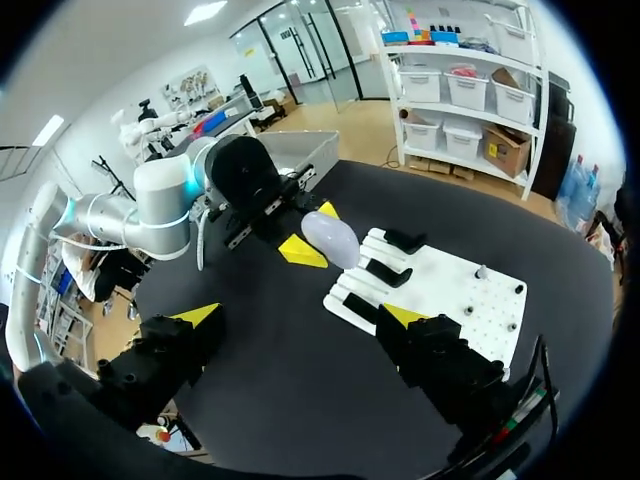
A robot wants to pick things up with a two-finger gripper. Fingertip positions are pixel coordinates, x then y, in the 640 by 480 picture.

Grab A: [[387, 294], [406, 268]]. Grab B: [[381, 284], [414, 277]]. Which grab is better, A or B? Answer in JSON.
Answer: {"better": "A", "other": "slips"}

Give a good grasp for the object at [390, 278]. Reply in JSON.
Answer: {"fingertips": [[381, 289], [394, 266]]}

